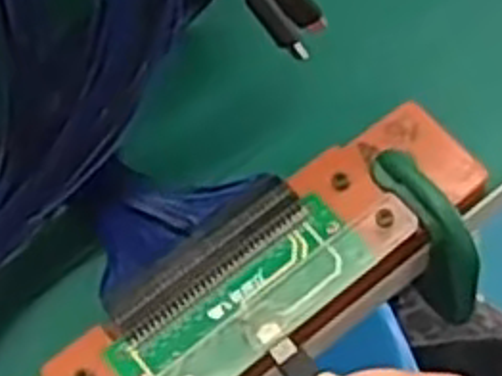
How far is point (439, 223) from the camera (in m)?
0.426
